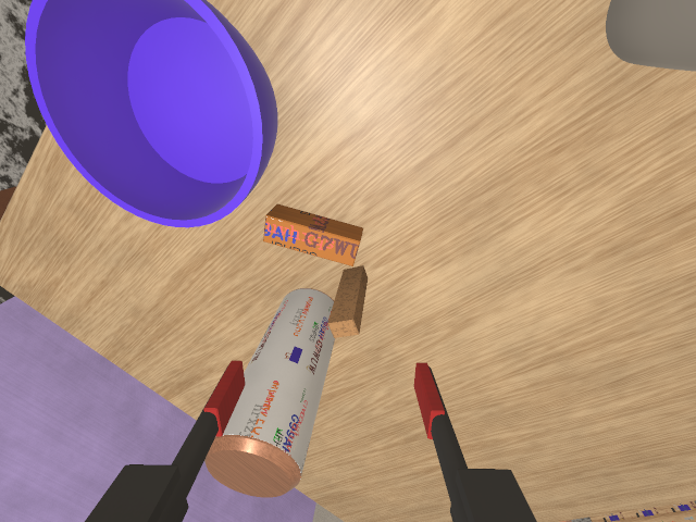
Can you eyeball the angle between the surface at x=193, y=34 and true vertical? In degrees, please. 90
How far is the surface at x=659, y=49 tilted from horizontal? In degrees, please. 85
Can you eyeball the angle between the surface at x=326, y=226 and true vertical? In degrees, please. 1
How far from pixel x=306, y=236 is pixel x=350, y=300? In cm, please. 5.3
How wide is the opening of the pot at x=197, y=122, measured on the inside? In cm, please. 11.1
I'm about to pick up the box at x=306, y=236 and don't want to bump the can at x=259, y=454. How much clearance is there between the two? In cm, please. 4.3
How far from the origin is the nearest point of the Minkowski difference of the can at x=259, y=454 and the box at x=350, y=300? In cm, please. 2.0
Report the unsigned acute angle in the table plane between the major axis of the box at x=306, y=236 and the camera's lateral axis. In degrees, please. 13
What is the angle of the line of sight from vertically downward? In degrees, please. 31
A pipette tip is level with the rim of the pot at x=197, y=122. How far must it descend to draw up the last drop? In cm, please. 4.7
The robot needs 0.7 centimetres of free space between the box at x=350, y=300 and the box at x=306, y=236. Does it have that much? yes
